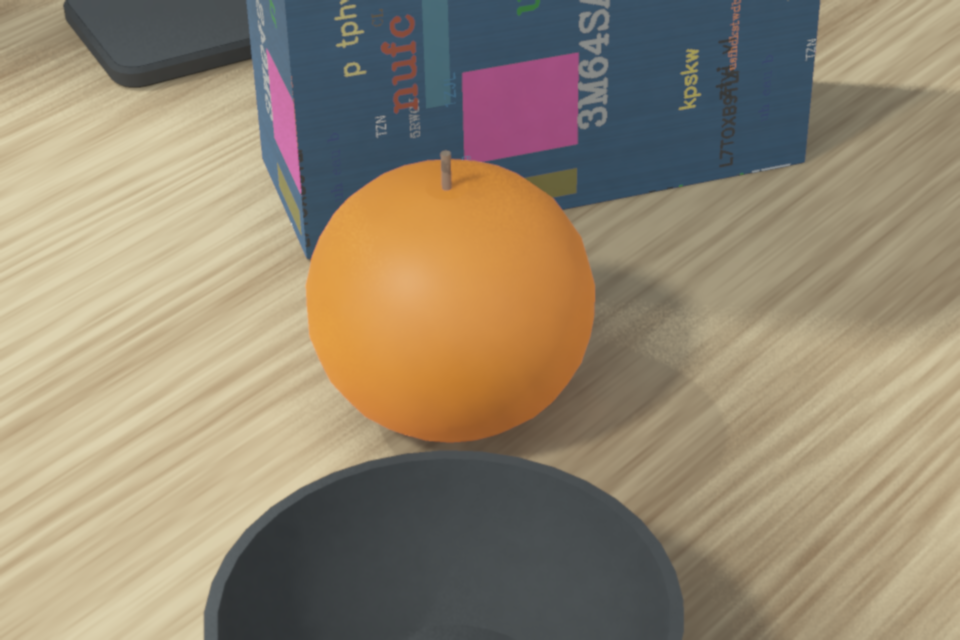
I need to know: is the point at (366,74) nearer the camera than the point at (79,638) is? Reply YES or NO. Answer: NO.
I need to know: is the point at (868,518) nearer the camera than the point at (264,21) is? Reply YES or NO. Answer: YES.
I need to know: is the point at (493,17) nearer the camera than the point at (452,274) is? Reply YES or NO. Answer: NO.
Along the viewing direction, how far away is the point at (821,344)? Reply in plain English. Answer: Roughly 21.5 in.
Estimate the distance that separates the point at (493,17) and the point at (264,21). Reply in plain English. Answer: Looks like 2.7 in.
